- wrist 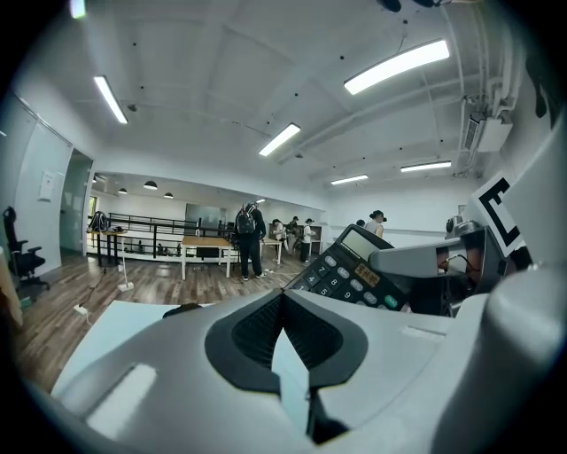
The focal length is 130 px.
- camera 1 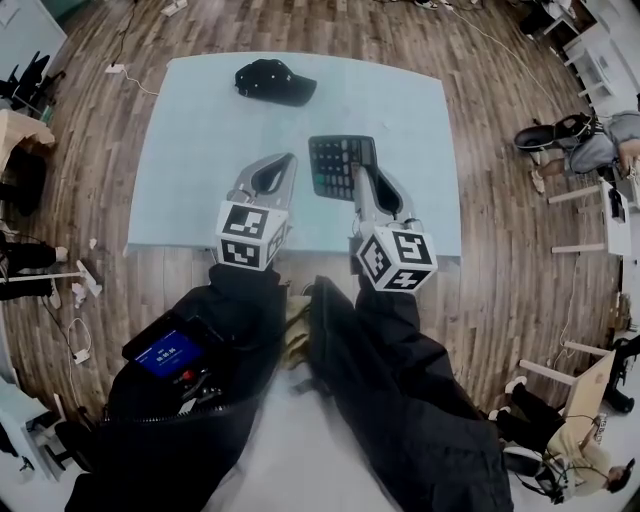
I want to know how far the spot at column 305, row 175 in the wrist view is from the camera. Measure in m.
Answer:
4.97
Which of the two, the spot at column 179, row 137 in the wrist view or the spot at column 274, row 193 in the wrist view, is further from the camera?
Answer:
spot at column 274, row 193 in the wrist view
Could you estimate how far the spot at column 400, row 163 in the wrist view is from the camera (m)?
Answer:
2.87
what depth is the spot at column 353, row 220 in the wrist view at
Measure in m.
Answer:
4.69
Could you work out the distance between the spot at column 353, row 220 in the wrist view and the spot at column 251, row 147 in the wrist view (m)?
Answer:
4.38
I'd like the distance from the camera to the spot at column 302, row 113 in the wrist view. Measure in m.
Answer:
2.31
